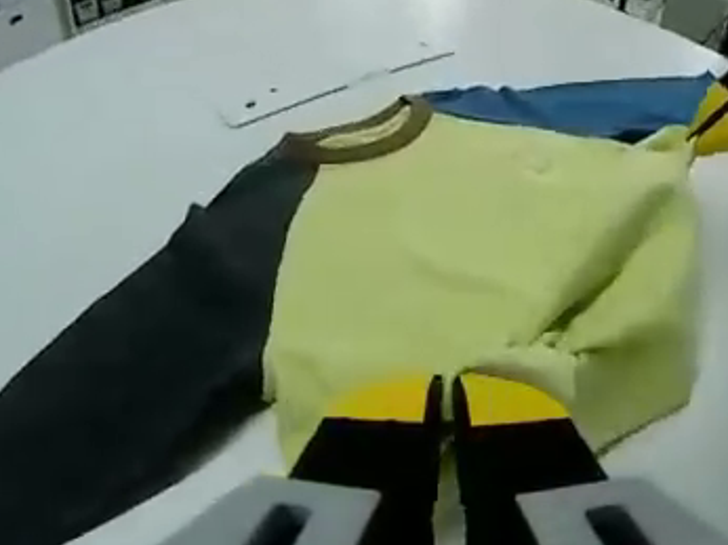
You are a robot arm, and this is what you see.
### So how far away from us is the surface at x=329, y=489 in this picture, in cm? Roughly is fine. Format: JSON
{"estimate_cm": 7}

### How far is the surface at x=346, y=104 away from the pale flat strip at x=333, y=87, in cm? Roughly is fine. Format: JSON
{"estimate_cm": 4}

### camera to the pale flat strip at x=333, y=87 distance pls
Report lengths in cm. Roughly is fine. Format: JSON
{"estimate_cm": 42}

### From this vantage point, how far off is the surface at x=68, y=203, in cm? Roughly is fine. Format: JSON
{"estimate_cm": 32}

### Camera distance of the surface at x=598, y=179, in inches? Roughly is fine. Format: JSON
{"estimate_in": 11}

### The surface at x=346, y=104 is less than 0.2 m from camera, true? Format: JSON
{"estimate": false}

